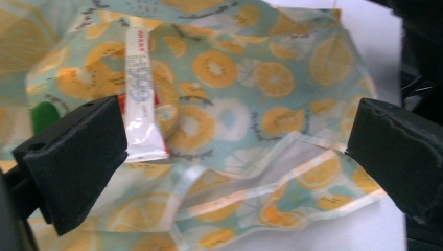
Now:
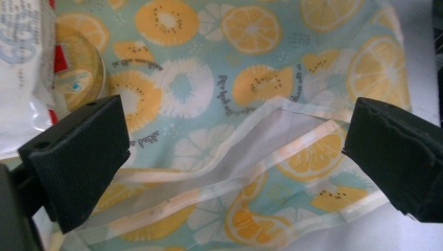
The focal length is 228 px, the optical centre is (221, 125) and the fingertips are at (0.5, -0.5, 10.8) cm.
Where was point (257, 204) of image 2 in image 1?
[280, 203]
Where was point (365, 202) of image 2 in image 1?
[351, 205]
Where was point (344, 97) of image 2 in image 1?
[338, 134]
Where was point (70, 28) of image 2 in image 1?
[158, 74]
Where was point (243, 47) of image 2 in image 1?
[269, 92]
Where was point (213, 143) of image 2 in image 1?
[253, 159]
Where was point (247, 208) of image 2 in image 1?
[274, 205]
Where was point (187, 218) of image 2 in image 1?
[236, 209]
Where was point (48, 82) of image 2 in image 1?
[155, 113]
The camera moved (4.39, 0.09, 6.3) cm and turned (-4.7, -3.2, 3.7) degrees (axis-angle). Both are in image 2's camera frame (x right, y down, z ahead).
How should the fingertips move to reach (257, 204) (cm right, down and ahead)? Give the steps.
In image 1: (280, 203)
Lens distortion: small
Without the rotation = (280, 203) rotated by (4.7, 3.2, -3.7) degrees = (297, 179)
Disparity in x = 297 - 257 = 40 px
Pixels from centre = 297 - 221 = 76 px
Depth = (focal length * move right - pixels from centre * move ahead) / disparity = (228 * 4.39 - 76 * 6.3) / 40 = (1000.92 - 478.8) / 40 = 522.12 / 40 = 13.1 cm
Right of the camera = (x - centre x) * depth / focal length = (257 - 221) * 13.1 / 228 = 2.1 cm
Down from the camera = (y - centre y) * depth / focal length = (204 - 125) * 13.1 / 228 = 4.5 cm
From the fingertips = (right, down, depth) - fingertips = (2.1, 4.5, 13.1) - (0.5, -0.5, 10.8) = (1.6, 5.0, 2.3) cm
Between the fingers? no
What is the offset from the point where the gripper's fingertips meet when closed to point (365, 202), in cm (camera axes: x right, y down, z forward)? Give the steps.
In image 1: (351, 205)
Lens distortion: small
Without the rotation = (351, 205) rotated by (4.7, 3.2, -3.7) degrees = (369, 178)
Disparity in y = 178 - 202 = -24 px
Pixels from centre = 178 - 125 = 53 px
Depth = (focal length * move down - pixels from centre * move ahead) / disparity = (228 * 0.09 - 53 * 6.3) / (-24) = (20.52 - 333.9) / (-24) = -313.38 / (-24) = 13.1 cm
Right of the camera = (x - centre x) * depth / focal length = (365 - 221) * 13.1 / 228 = 8.3 cm
Down from the camera = (y - centre y) * depth / focal length = (202 - 125) * 13.1 / 228 = 4.4 cm
From the fingertips = (right, down, depth) - fingertips = (8.3, 4.4, 13.1) - (0.5, -0.5, 10.8) = (7.8, 4.9, 2.3) cm
Between the fingers? no
